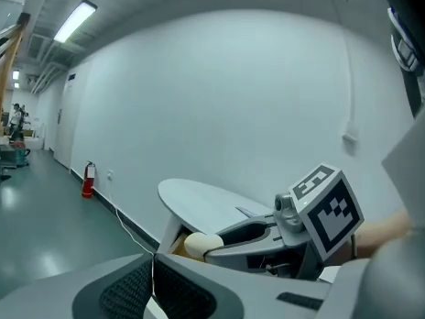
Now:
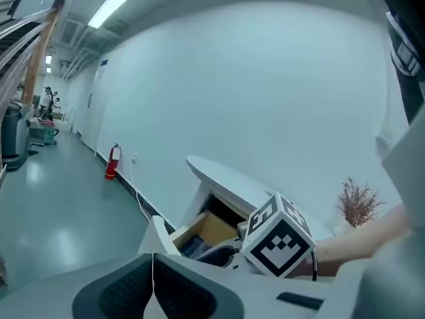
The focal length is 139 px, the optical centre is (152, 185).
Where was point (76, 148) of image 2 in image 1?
[50, 167]
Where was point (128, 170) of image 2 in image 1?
[105, 188]
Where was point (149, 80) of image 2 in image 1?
[118, 95]
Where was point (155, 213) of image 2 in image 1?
[137, 228]
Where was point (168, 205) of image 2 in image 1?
[150, 219]
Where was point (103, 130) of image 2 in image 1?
[76, 147]
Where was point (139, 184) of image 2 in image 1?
[118, 201]
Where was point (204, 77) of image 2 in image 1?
[171, 91]
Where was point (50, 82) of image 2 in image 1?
[19, 98]
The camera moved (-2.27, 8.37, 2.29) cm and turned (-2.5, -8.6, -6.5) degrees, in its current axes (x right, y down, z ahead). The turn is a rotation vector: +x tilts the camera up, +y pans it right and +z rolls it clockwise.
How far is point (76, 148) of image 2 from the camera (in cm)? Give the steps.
Same point in image 1: (50, 167)
Lens distortion: too large to triangulate
Estimated depth ≈ 269.3 cm
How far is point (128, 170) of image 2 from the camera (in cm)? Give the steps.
Same point in image 1: (105, 188)
Lens distortion: small
Without the rotation = (105, 188) rotated by (2.5, 8.6, 6.5) degrees = (128, 178)
Parallax in y = 178 - 170 = 8 px, too small to triangulate
Estimated depth ≈ 173.7 cm
